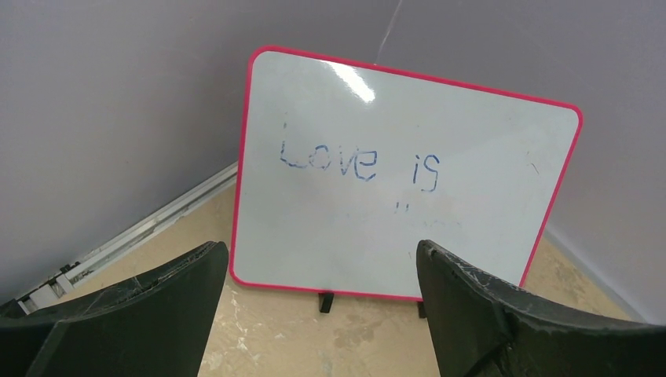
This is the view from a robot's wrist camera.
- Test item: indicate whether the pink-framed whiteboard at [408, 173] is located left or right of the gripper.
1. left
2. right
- 2. right
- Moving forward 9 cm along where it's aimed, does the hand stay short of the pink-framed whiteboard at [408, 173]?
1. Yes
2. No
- 1. Yes
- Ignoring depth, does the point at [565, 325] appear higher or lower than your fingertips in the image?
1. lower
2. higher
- 1. lower
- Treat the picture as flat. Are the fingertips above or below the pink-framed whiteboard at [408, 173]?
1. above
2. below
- 2. below
